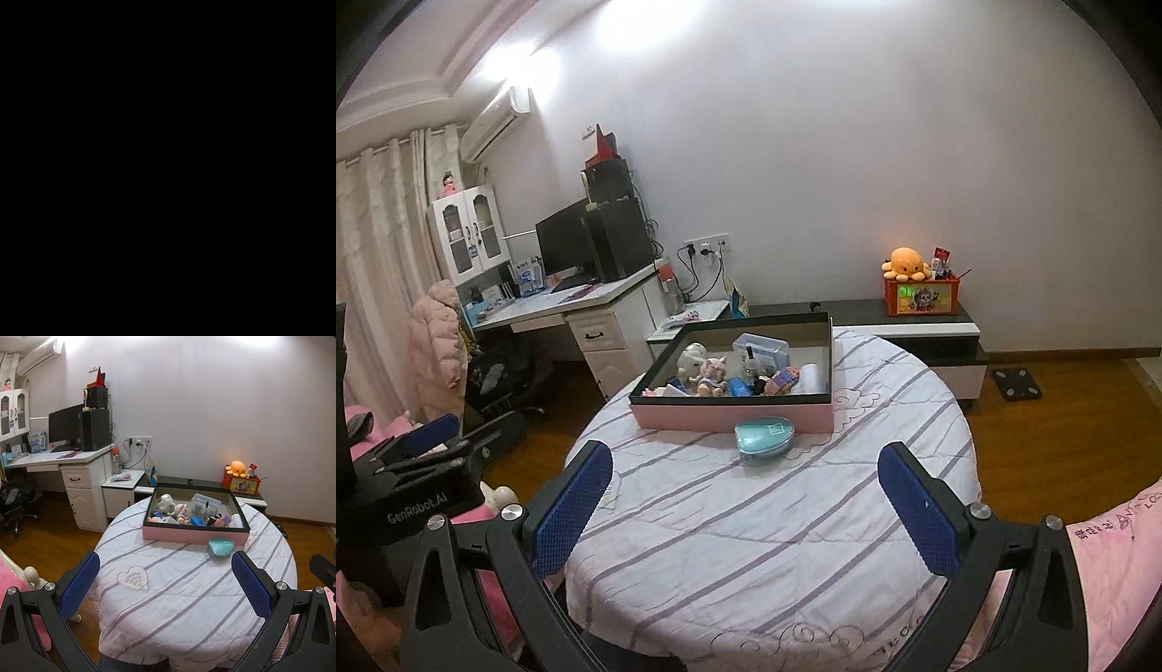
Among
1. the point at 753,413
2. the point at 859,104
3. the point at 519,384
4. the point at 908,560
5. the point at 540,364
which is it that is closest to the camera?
the point at 908,560

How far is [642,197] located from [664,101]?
0.552 metres

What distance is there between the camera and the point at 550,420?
180.9 cm

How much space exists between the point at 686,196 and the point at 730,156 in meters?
0.302

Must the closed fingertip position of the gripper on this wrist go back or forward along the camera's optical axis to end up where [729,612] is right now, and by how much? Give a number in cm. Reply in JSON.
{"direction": "forward", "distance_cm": 7.6}

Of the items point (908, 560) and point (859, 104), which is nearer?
point (908, 560)

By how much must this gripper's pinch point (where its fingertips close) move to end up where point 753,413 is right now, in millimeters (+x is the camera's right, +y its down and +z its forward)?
(12, 36, 260)

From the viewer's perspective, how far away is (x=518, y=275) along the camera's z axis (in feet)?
6.560

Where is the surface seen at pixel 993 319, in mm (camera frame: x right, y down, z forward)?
(1316, -185, 1287)

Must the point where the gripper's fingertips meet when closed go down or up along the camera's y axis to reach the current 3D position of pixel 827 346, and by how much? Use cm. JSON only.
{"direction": "up", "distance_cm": 5.1}

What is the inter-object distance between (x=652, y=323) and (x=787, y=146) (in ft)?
3.489

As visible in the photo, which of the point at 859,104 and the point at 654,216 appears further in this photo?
the point at 654,216

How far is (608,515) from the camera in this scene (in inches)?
12.57

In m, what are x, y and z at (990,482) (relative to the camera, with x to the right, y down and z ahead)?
(0.922, 0.478, 0.852)

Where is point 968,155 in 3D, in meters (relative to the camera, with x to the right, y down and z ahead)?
(1.021, -0.901, 0.952)

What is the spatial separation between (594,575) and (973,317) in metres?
1.777

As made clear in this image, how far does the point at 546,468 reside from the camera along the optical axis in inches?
55.76

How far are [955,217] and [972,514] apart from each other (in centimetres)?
156.5

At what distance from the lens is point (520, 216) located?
1772mm

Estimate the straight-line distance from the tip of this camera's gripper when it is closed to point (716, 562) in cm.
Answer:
20.4

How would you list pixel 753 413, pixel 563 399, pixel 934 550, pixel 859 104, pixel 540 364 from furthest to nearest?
pixel 540 364, pixel 563 399, pixel 859 104, pixel 753 413, pixel 934 550

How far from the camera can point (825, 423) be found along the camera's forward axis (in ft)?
1.227

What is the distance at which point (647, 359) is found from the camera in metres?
1.483

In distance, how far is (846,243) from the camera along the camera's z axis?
136.5 cm

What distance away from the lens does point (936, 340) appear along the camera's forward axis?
110.3 centimetres

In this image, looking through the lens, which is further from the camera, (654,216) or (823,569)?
(654,216)

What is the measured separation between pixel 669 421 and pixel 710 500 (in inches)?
5.78
